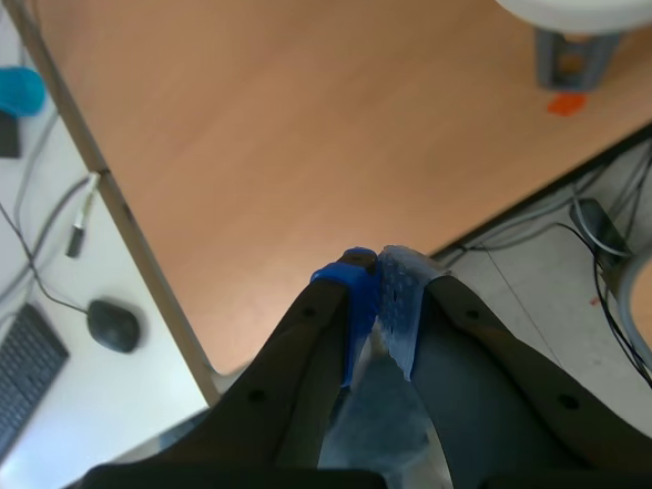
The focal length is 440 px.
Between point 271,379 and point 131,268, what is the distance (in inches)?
22.50

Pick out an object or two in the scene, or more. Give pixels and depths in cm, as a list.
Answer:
- keyboard (19,390): 72.1 cm
- mouse (116,325): 58.2 cm

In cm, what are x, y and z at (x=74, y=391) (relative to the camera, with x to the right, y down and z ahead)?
(-38.8, 22.8, 67.6)

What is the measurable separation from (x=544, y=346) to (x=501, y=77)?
87.7 centimetres

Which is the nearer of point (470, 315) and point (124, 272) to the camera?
point (470, 315)

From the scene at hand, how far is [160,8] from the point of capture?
0.530 meters

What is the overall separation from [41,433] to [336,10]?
791mm

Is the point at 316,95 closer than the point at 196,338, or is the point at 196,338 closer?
the point at 316,95

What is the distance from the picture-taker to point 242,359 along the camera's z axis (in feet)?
1.728

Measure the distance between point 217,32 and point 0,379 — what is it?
678 mm

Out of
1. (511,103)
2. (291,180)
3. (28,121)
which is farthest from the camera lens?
(28,121)

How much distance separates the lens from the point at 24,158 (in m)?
0.665

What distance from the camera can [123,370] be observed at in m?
0.617

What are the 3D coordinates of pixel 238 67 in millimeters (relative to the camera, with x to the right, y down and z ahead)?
(-98, -200, 494)

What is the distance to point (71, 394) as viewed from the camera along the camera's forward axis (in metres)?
0.680

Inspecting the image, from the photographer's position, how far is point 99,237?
608 mm

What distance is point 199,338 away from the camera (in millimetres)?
556

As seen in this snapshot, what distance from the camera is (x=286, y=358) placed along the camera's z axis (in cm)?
7.6
